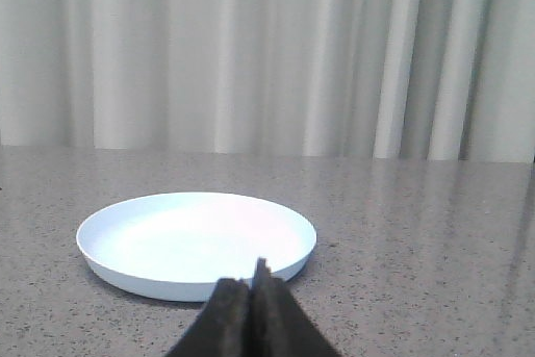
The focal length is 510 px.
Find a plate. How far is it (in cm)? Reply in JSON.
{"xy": [196, 244], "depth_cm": 42.4}
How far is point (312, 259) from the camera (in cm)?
40.7
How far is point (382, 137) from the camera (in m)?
0.764
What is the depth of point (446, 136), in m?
0.771
